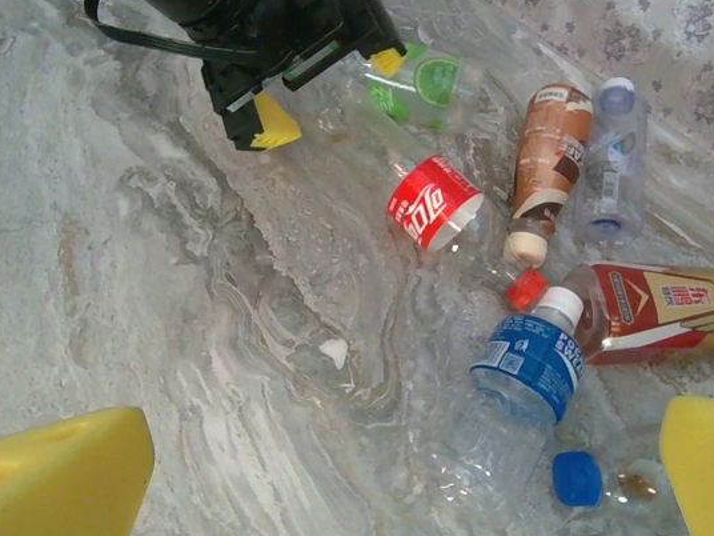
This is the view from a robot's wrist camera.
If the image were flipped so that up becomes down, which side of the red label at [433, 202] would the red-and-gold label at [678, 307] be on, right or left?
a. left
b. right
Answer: b. right
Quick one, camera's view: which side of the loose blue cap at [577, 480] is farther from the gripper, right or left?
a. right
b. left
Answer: a. right
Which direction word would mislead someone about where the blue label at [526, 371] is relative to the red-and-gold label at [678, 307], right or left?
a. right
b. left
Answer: a. right
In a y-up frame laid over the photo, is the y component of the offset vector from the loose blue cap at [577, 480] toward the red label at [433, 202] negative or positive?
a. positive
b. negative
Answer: a. positive
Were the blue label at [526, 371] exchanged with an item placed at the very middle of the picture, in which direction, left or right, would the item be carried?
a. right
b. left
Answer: a. right
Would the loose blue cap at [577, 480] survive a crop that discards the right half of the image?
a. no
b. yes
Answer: a. no
